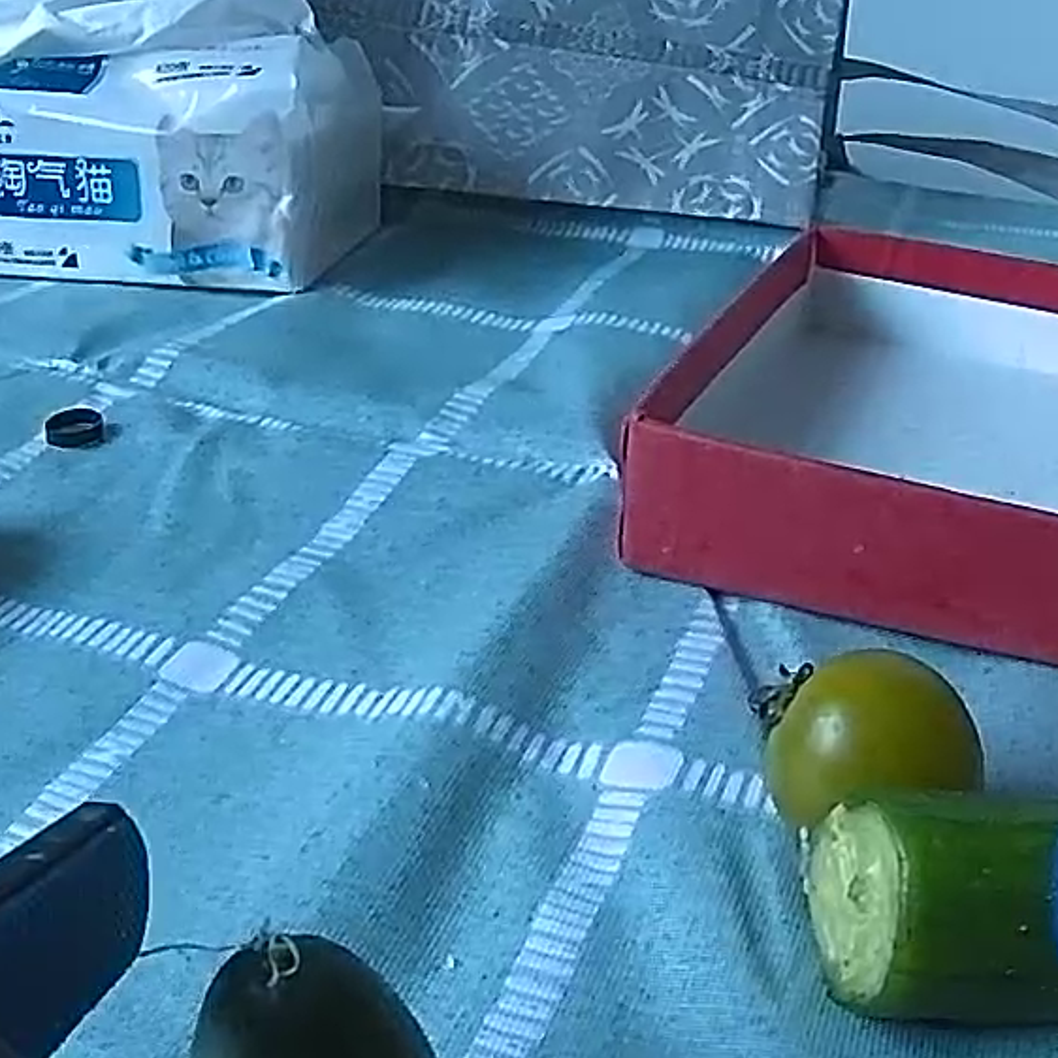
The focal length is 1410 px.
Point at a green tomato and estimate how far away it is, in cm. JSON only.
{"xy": [865, 723], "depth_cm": 21.1}
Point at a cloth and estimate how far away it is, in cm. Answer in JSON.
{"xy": [332, 622], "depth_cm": 28.0}
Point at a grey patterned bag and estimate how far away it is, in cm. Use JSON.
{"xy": [603, 53], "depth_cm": 54.5}
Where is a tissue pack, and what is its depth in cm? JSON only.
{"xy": [144, 162], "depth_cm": 43.7}
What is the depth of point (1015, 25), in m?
0.77
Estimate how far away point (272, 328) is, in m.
0.42
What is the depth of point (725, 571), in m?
0.29
